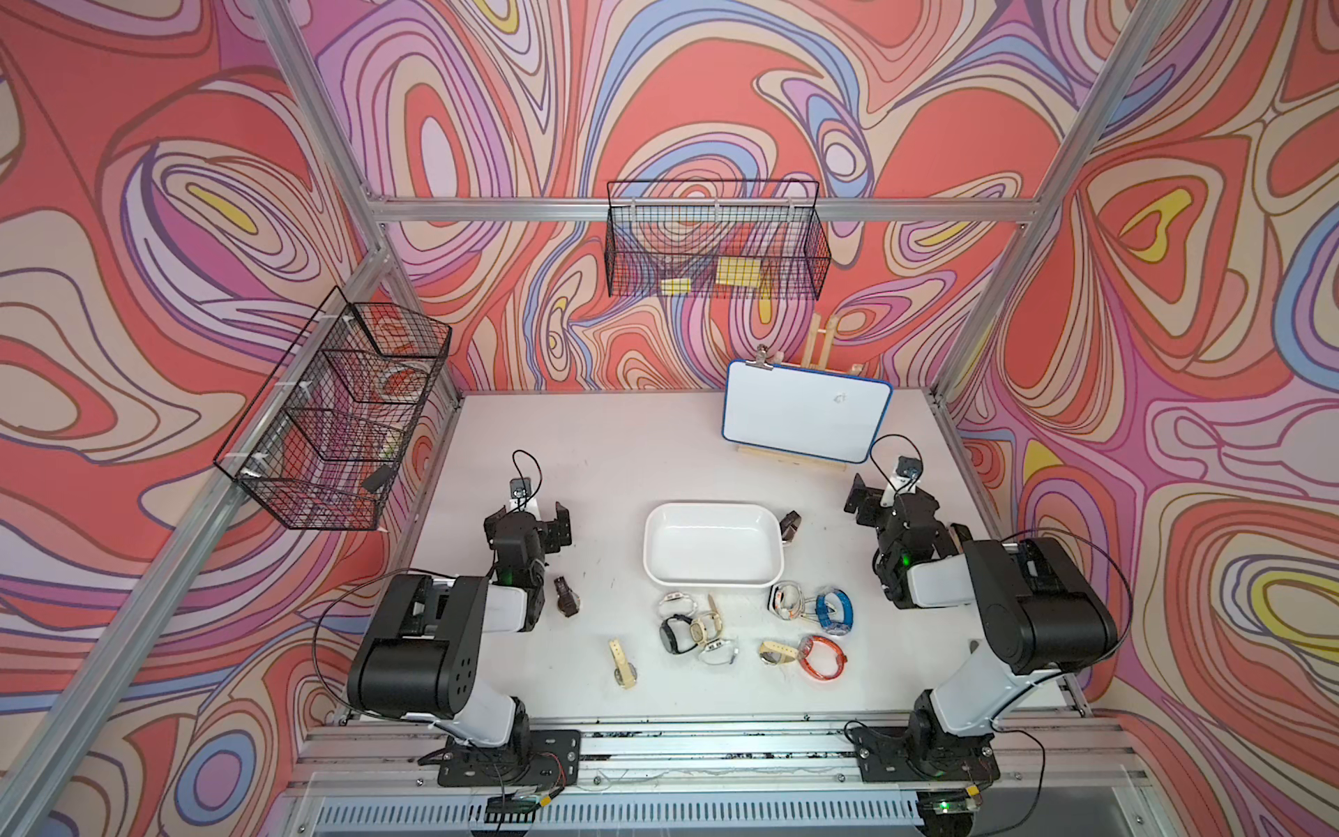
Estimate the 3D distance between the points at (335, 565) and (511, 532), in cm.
36.5
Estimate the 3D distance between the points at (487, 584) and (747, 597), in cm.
51.5
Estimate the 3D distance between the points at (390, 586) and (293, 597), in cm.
38.7
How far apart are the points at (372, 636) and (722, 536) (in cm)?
62.3
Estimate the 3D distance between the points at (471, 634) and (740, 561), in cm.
57.4
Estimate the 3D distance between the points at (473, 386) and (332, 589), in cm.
56.4
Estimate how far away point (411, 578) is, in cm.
51.5
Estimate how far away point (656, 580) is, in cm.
86.1
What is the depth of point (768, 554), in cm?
95.5
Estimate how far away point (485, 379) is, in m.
1.24
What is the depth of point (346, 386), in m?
0.81
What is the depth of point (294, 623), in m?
0.77
